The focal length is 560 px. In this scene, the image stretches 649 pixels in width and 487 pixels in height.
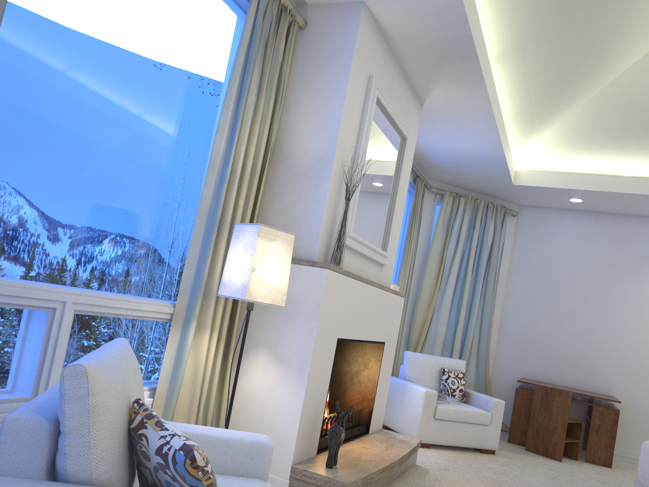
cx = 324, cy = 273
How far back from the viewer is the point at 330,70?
114 inches

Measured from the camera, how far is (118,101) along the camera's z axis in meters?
2.10

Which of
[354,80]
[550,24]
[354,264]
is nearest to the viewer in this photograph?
[354,80]

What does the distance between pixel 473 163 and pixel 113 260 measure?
12.6 feet

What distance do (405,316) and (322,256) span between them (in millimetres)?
3200

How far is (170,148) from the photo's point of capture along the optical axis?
239cm

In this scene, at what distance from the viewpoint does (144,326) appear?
2313 millimetres

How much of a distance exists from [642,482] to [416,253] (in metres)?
3.26

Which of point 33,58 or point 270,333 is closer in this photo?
point 33,58

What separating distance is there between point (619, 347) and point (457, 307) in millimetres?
1683

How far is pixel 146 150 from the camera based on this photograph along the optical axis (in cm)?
227

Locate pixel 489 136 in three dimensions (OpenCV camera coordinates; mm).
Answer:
(1301, -1084, 4421)

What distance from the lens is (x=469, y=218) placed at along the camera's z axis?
19.7ft

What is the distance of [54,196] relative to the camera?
1.90 metres

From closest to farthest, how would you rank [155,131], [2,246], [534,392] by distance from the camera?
[2,246] < [155,131] < [534,392]

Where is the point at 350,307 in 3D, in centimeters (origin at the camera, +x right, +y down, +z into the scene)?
(14, 18, 303)

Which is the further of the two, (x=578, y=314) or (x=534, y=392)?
(x=578, y=314)

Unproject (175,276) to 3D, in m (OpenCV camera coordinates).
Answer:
(-0.67, 0.01, 2.55)

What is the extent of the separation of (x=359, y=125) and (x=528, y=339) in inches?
158

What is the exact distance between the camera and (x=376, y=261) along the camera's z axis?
3605 millimetres

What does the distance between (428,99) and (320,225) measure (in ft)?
5.52

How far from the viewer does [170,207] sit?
8.03ft

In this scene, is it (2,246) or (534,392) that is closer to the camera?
(2,246)
